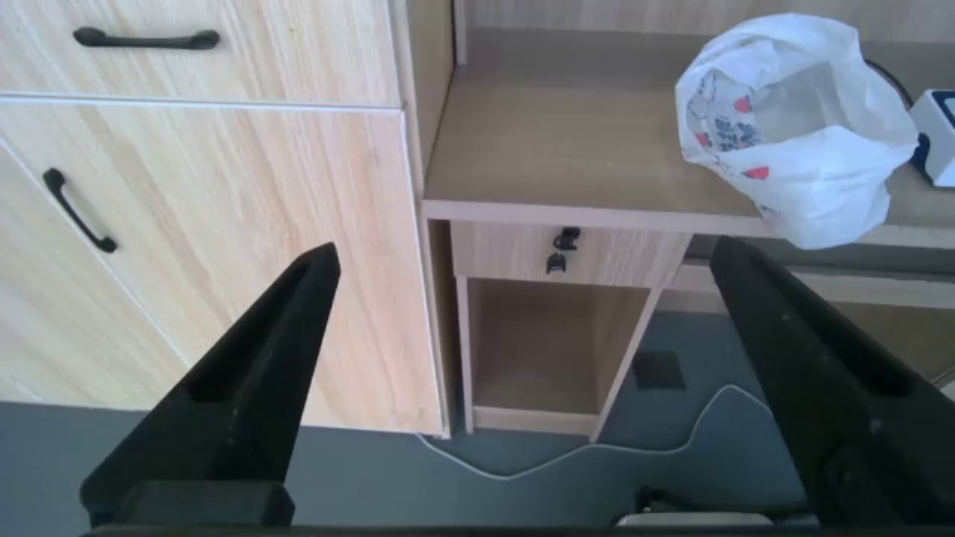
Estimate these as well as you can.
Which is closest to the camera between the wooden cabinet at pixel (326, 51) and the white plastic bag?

Looks like the wooden cabinet.

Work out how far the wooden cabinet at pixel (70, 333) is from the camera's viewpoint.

Estimated at 32.6 inches.

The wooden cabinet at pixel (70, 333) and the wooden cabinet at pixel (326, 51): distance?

I'd say 28.6 inches.

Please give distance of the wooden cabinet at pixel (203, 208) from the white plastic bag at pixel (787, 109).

~30.5 inches

